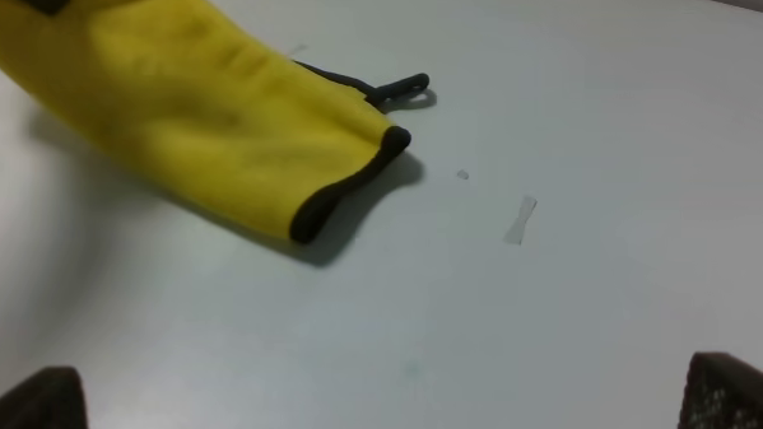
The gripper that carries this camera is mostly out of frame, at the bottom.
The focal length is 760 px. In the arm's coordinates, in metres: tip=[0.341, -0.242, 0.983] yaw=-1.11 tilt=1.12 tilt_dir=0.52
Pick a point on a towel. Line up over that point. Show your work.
Towel: at (190, 105)
Where the gripper would land: below the picture
Error right in the picture ≈ -0.131 m
Error up in the picture ≈ 0.328 m
Picture right, in the arm's axes = (cos(yaw), sin(yaw)) = (cos(-1.11), sin(-1.11)) = (0.445, -0.896)
Picture up, in the arm's axes = (-sin(yaw), cos(yaw)) = (0.896, 0.445)
Move = error right × picture right + error up × picture up = -0.131 × (0.445, -0.896) + 0.328 × (0.896, 0.445) = (0.236, 0.263) m
Target = tip + move = (0.341, -0.242) + (0.236, 0.263) = (0.577, 0.021) m
Distance to move = √(0.236² + 0.263²) = 0.353 m
Lined up before moving (within 0.02 m)? 0.353 ≥ 0.02, so no
